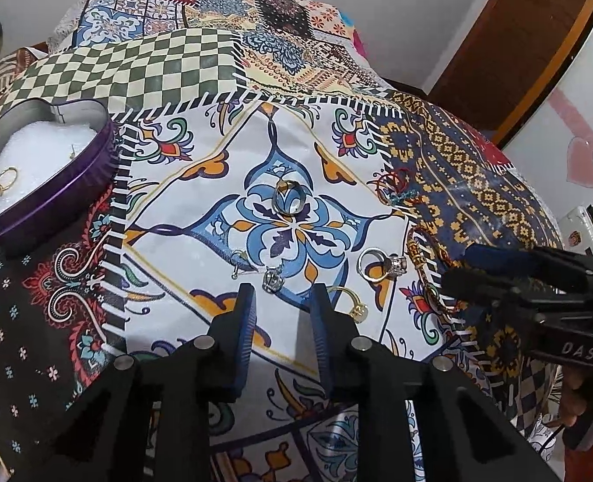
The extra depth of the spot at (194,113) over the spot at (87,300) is 72 mm.
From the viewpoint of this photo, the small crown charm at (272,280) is 133 mm away.
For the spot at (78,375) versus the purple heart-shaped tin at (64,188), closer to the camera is the spot at (78,375).
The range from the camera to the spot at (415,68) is 1674 mm.
